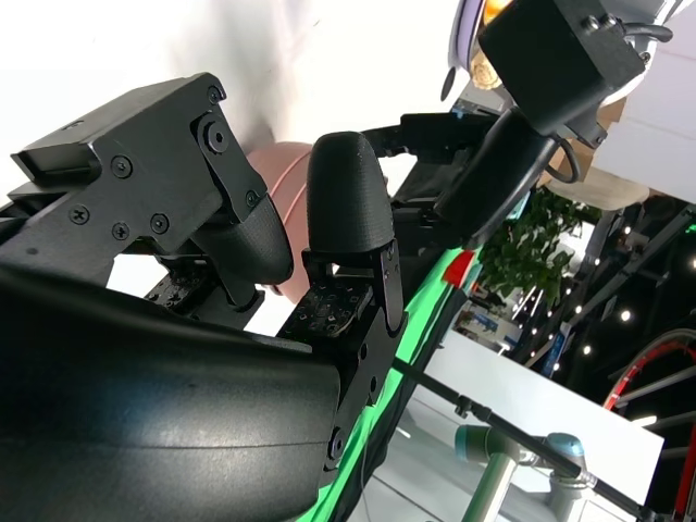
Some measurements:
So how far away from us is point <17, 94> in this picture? 0.6 feet
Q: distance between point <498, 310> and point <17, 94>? 15.3 feet
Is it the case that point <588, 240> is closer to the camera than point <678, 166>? No
